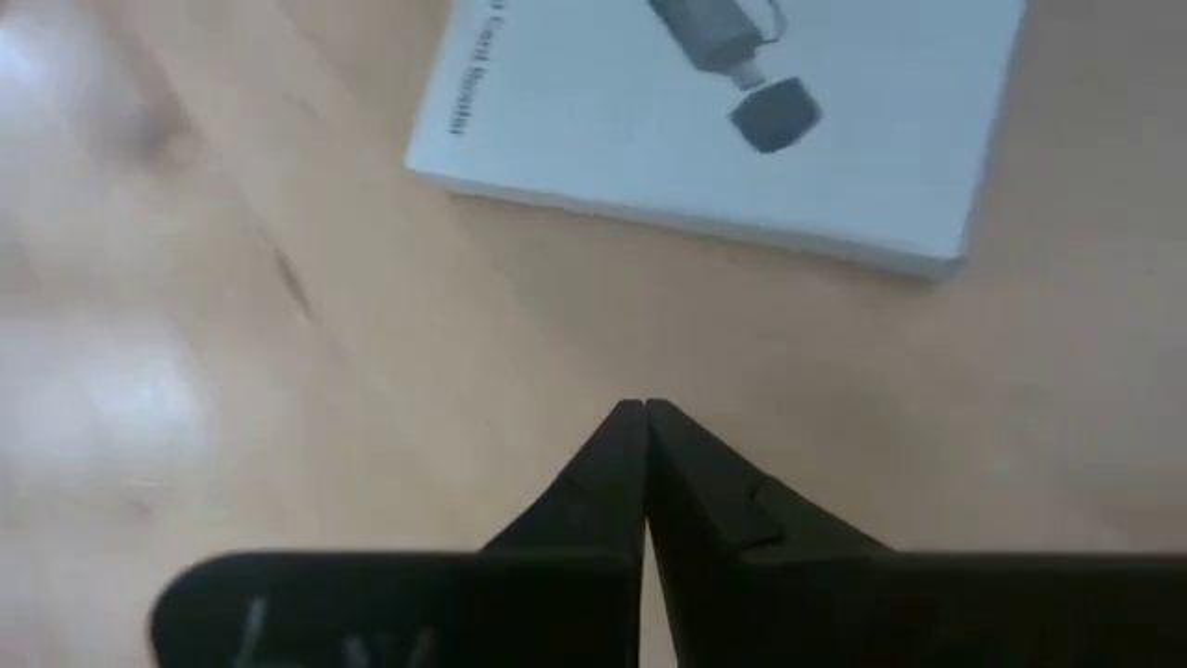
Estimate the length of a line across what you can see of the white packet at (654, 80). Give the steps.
Actual size ≈ 11.9 cm
Endpoints: (443, 42), (988, 141)
Size in pixels = √((988 - 443)² + (141 - 42)²) = 554 px
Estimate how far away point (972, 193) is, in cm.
9.8
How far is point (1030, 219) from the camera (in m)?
0.103
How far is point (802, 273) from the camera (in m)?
0.117
